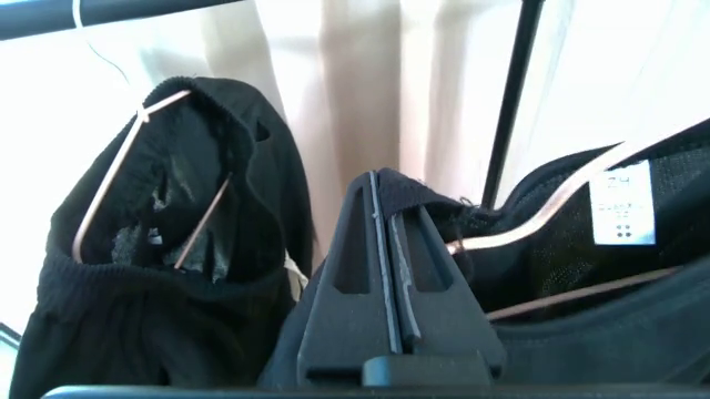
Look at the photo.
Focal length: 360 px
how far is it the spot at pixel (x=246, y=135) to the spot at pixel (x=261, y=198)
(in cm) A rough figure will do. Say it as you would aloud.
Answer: seven centimetres
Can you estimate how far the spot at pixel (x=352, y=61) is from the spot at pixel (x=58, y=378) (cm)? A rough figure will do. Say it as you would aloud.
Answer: fifty-three centimetres
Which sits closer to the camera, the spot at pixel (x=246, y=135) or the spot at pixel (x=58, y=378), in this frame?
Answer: the spot at pixel (x=58, y=378)
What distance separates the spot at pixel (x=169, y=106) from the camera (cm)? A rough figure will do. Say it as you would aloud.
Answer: thirty-two centimetres
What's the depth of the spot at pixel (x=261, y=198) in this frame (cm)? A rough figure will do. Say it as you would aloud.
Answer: thirty-six centimetres
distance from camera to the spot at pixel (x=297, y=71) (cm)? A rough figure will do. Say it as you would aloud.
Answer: fifty-seven centimetres
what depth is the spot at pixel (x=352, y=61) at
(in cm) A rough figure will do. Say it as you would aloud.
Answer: fifty-nine centimetres
